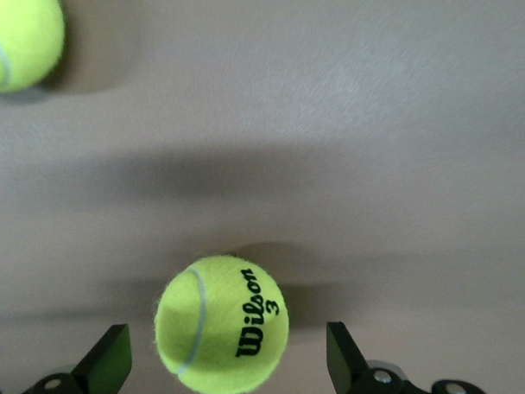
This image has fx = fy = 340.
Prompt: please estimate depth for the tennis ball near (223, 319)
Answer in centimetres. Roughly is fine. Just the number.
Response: 15

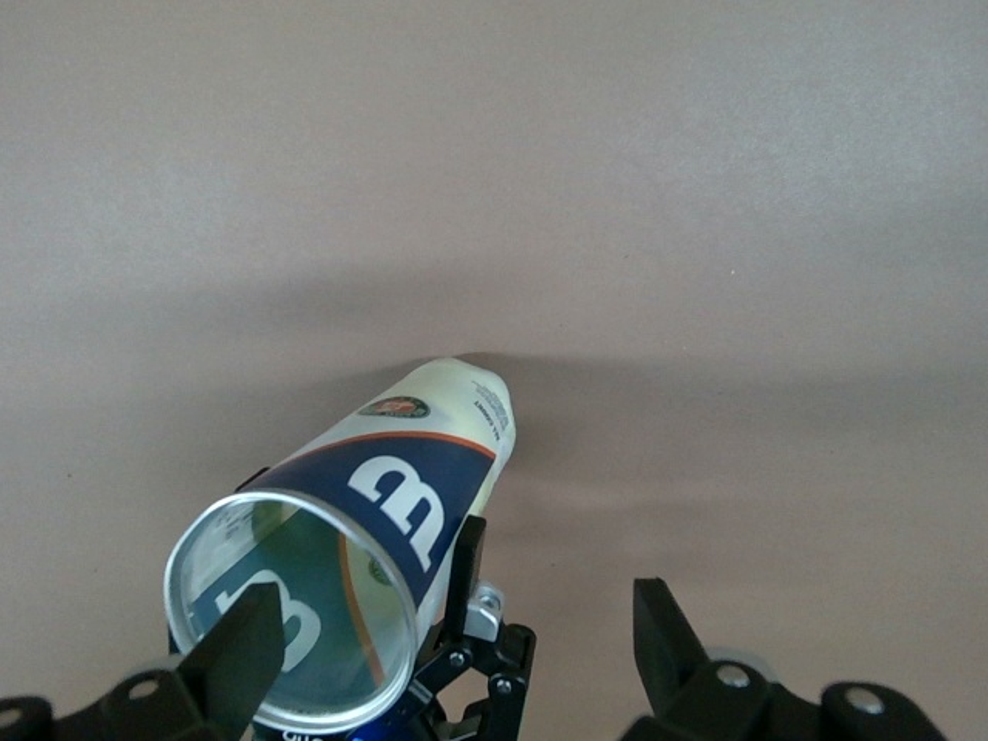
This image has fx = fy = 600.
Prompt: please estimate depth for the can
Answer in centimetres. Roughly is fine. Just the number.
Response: 17

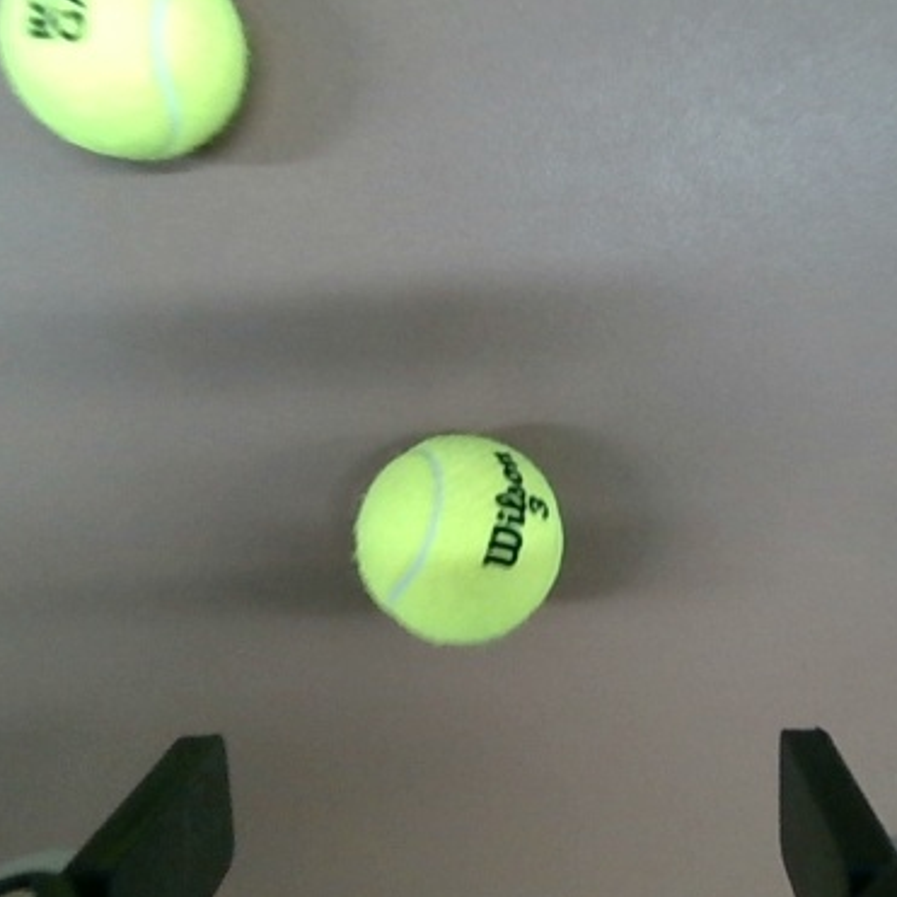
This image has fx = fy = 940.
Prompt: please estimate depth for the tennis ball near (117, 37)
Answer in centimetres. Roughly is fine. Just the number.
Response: 26

